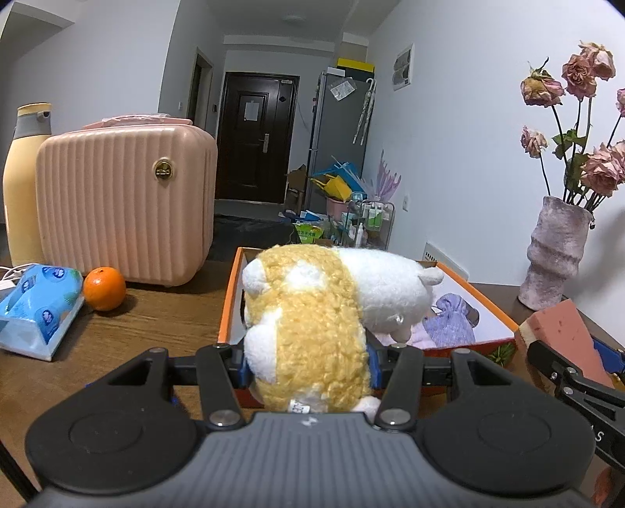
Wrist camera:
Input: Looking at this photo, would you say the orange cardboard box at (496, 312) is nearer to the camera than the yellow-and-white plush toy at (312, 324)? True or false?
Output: false
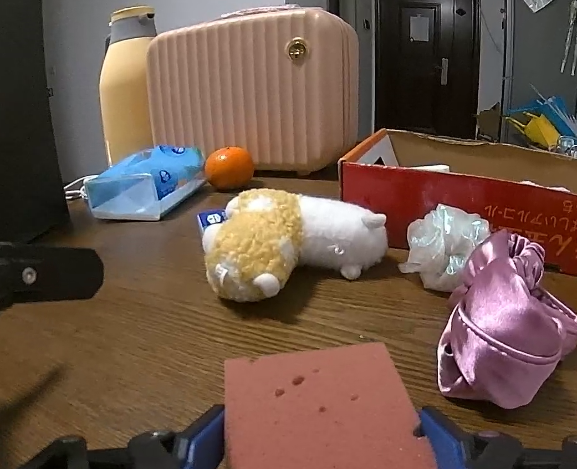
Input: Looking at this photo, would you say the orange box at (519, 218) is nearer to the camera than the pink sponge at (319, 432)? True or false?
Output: false
